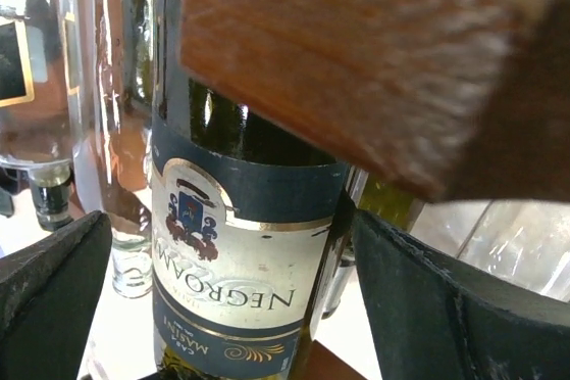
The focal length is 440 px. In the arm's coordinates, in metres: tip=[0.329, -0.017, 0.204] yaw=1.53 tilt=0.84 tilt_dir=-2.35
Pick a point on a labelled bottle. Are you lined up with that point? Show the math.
Labelled bottle: pixel (253, 204)
Going straight down, the gripper lands at: (231, 217)
Error right in the image ≈ 0.017 m
Error up in the image ≈ 0.014 m
Image right, in the arm's axes = (cos(yaw), sin(yaw)) = (cos(1.53), sin(1.53)) = (0.041, 0.999)
Image up, in the arm's axes = (-sin(yaw), cos(yaw)) = (-0.999, 0.041)
Move = error right * image right + error up * image up = 0.017 * (0.041, 0.999) + 0.014 * (-0.999, 0.041) = (-0.013, 0.018) m
Target = tip + move = (0.329, -0.017) + (-0.013, 0.018) = (0.316, 0.001) m
Length of the move = sqrt((-0.013)^2 + 0.018^2) = 0.022 m
Lined up (within 0.02 m)? 0.022 >= 0.02, so no
